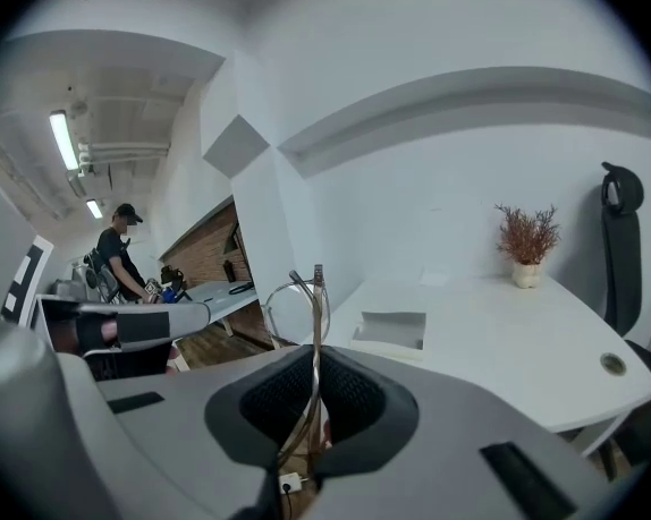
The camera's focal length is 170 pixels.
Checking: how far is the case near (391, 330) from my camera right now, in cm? about 38.1 centimetres
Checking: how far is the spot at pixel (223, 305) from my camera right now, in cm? about 93.9 centimetres
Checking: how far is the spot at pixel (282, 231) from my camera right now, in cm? about 76.8 centimetres
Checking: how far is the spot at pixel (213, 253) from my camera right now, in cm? about 164.5 centimetres
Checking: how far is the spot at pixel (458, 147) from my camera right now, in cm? about 47.5 centimetres
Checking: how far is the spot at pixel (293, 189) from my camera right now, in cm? about 78.5 centimetres
